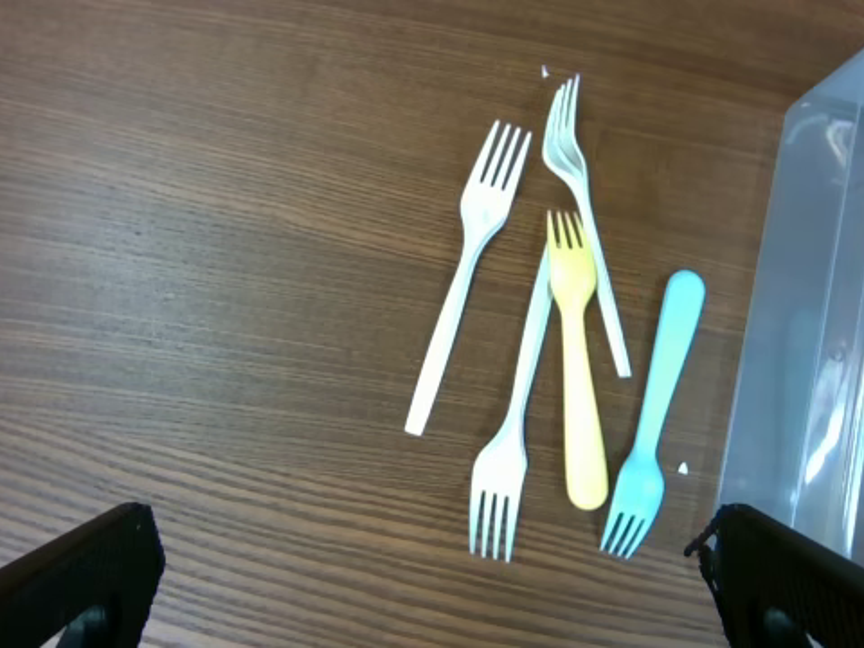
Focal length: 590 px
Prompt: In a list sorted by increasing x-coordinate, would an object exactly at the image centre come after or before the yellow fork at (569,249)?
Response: Before

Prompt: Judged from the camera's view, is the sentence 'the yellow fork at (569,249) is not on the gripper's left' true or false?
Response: True

